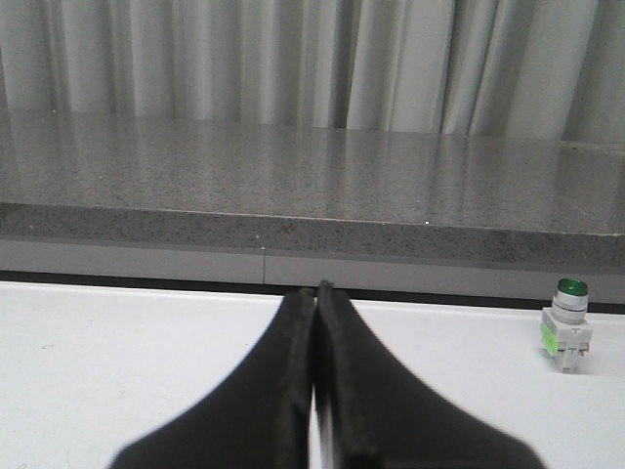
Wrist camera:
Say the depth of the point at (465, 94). 107.5 cm or so.
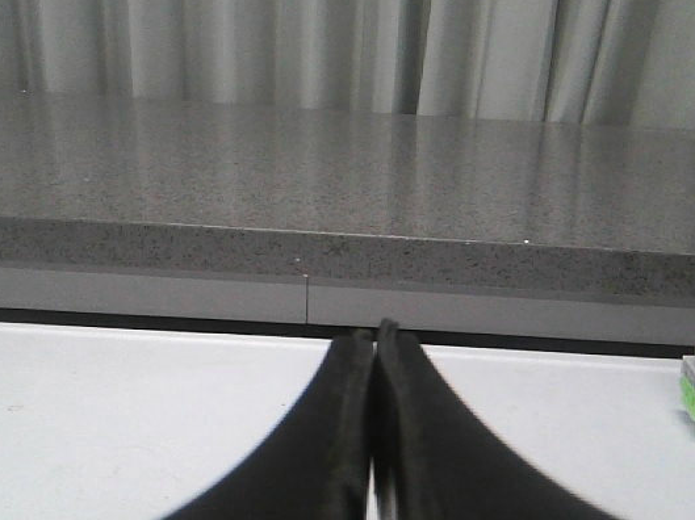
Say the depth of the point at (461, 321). 55.1 cm or so.
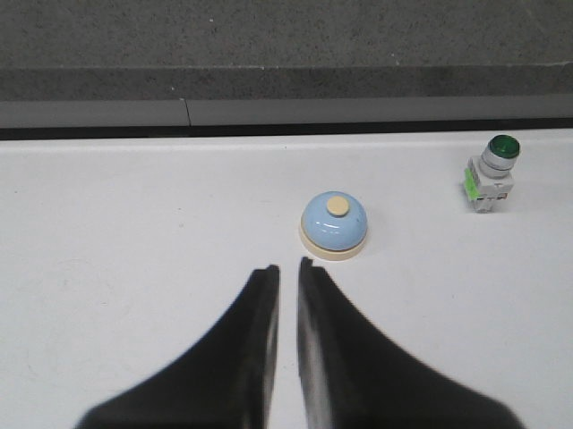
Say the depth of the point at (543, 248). 40.9 cm or so.
